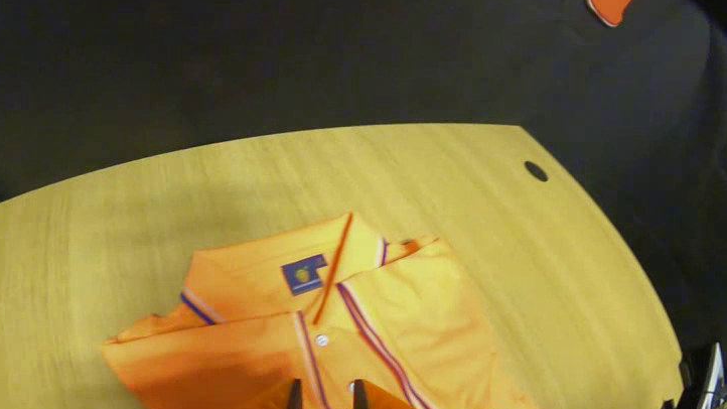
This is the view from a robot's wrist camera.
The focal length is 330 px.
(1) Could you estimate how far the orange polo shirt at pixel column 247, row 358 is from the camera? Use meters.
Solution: about 0.186 m
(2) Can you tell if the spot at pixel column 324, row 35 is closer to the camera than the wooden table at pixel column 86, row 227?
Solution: no
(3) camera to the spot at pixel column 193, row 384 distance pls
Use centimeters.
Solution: about 16.3 cm
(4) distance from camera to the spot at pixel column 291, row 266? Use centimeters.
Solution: about 25.8 cm
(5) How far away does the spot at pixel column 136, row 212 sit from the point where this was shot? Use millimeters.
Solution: about 257 mm
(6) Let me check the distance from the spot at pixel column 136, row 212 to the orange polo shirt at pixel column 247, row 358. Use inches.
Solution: about 7.7 in
